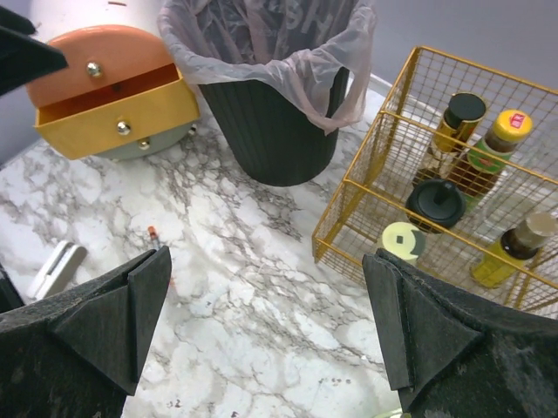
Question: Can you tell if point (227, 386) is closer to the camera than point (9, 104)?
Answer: Yes.

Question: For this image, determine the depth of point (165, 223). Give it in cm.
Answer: Approximately 58.4 cm.

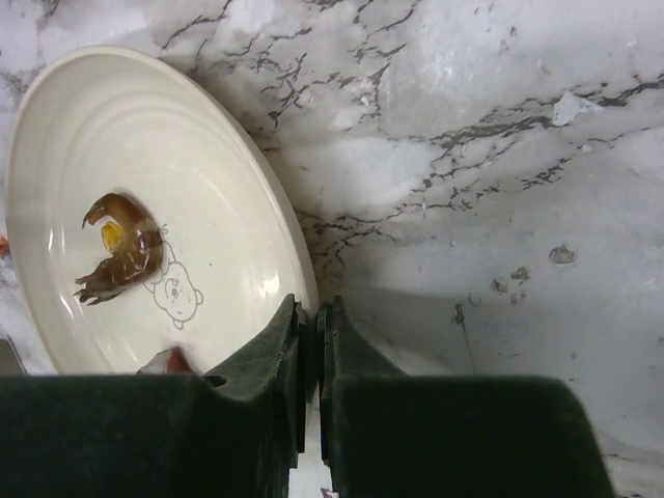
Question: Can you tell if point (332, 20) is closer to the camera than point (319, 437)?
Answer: Yes.

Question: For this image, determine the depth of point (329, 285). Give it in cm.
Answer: Approximately 15.4 cm.

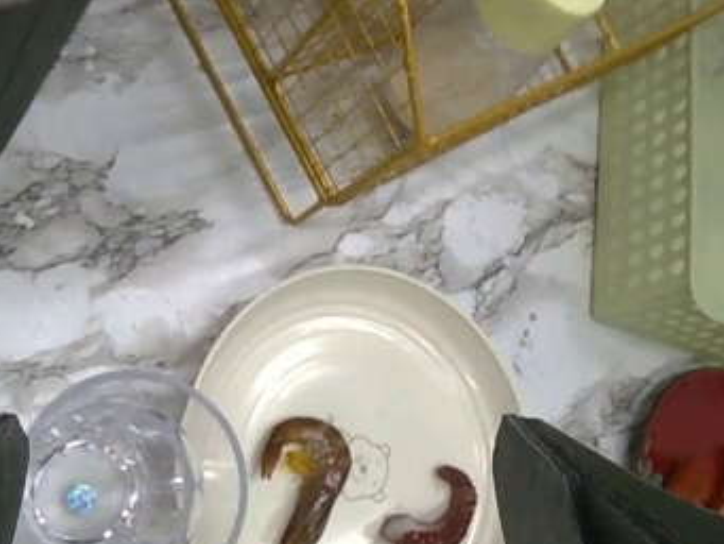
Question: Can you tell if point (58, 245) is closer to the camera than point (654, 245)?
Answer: Yes.

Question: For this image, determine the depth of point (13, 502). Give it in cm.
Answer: Approximately 13.6 cm.

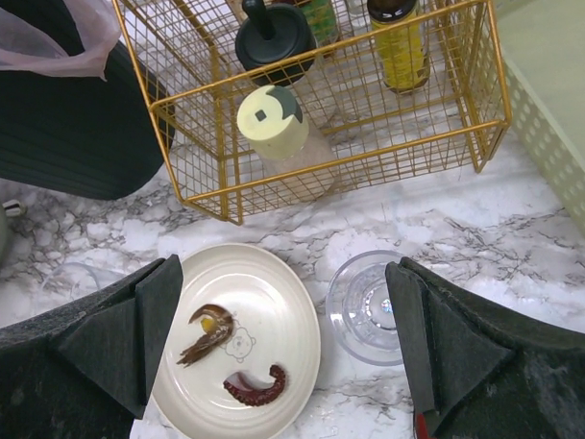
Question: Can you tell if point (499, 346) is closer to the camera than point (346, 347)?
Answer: Yes.

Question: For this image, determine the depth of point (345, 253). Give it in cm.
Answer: Approximately 38.4 cm.

